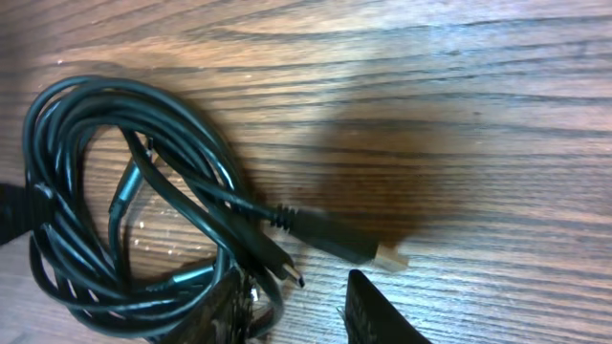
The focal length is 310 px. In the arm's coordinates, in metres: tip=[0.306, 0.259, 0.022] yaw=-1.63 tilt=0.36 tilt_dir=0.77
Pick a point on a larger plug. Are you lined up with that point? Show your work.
Larger plug: at (345, 246)
Going straight down, the gripper lands at: (320, 249)
Gap right in the picture: about 0.010 m
Gap up in the picture: about 0.003 m
Picture right, in the arm's axes = (cos(yaw), sin(yaw)) = (cos(-1.63), sin(-1.63)) = (-0.059, -0.998)
Picture up, in the arm's axes = (-sin(yaw), cos(yaw)) = (0.998, -0.059)
Move = gap right * picture right + gap up * picture up = 0.010 * (-0.059, -0.998) + 0.003 * (0.998, -0.059) = (0.002, -0.010) m
Goal = tip + move = (0.306, 0.259) + (0.002, -0.010) = (0.308, 0.249) m
Distance to move = sqrt(0.002^2 + (-0.010)^2) = 0.010 m
Lined up (within 0.02 m)? 0.010 < 0.02, so yes
